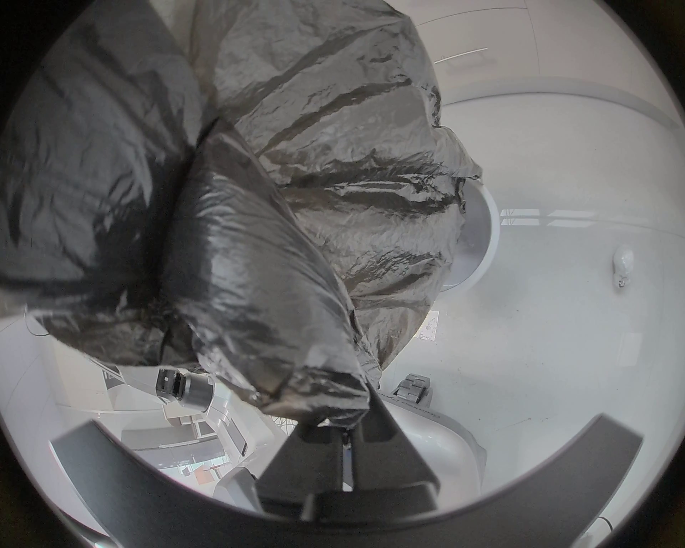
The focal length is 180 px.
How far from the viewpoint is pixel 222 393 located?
12.93 inches

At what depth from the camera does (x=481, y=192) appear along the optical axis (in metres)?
0.215

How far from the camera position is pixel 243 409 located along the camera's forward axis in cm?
28.8

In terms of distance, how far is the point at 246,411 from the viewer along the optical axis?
0.282 m

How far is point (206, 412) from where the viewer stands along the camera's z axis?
0.976 ft

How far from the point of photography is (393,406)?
0.299m

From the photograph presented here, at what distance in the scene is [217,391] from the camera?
1.072 ft
